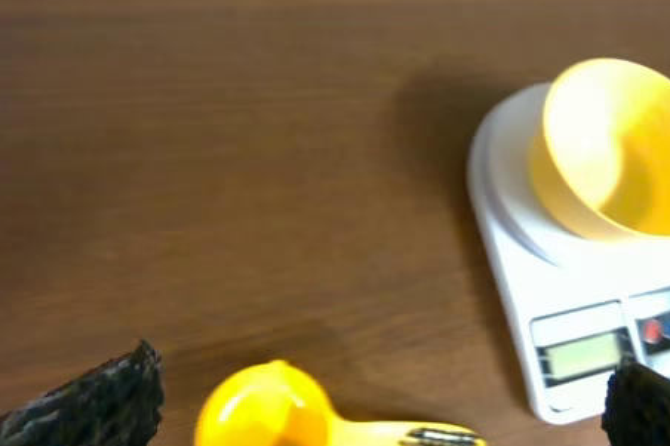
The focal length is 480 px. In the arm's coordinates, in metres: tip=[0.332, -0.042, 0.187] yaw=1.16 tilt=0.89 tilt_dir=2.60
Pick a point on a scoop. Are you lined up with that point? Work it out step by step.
Scoop: at (274, 434)
Spot straight below the gripper: (335, 414)
Offset right in the image ≈ -0.030 m
Offset up in the image ≈ -0.011 m
Image right, in the arm's axes = (cos(yaw), sin(yaw)) = (cos(1.16), sin(1.16)) = (0.399, 0.917)
Image up, in the arm's axes = (-sin(yaw), cos(yaw)) = (-0.917, 0.399)
Move = offset right · image right + offset up · image up = -0.030 · (0.399, 0.917) + (-0.011) · (-0.917, 0.399) = (-0.002, -0.032) m
New position = tip + move = (0.332, -0.042) + (-0.002, -0.032) = (0.330, -0.074) m
Distance to move = √((-0.002)² + (-0.032)²) = 0.032 m
Lined up (within 0.02 m)? 0.032 ≥ 0.02, so no
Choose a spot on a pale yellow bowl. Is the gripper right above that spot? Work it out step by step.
Pale yellow bowl: at (630, 162)
Spot straight below the gripper: (335, 414)
Offset right in the image ≈ 0.190 m
Offset up in the image ≈ 0.160 m
Image right, in the arm's axes = (cos(yaw), sin(yaw)) = (cos(1.16), sin(1.16)) = (0.399, 0.917)
Image up, in the arm's axes = (-sin(yaw), cos(yaw)) = (-0.917, 0.399)
Move = offset right · image right + offset up · image up = 0.190 · (0.399, 0.917) + 0.160 · (-0.917, 0.399) = (-0.071, 0.238) m
New position = tip + move = (0.332, -0.042) + (-0.071, 0.238) = (0.261, 0.196) m
Distance to move = √((-0.071)² + 0.238²) = 0.248 m
Lined up (within 0.02 m)? 0.248 ≥ 0.02, so no
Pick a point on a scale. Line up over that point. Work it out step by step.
Scale: at (609, 301)
Spot straight below the gripper: (335, 414)
Offset right in the image ≈ 0.170 m
Offset up in the image ≈ 0.068 m
Image right, in the arm's axes = (cos(yaw), sin(yaw)) = (cos(1.16), sin(1.16)) = (0.399, 0.917)
Image up, in the arm's axes = (-sin(yaw), cos(yaw)) = (-0.917, 0.399)
Move = offset right · image right + offset up · image up = 0.170 · (0.399, 0.917) + 0.068 · (-0.917, 0.399) = (0.005, 0.183) m
New position = tip + move = (0.332, -0.042) + (0.005, 0.183) = (0.337, 0.141) m
Distance to move = √(0.005² + 0.183²) = 0.183 m
Lined up already (within 0.02 m)? 0.183 ≥ 0.02, so no
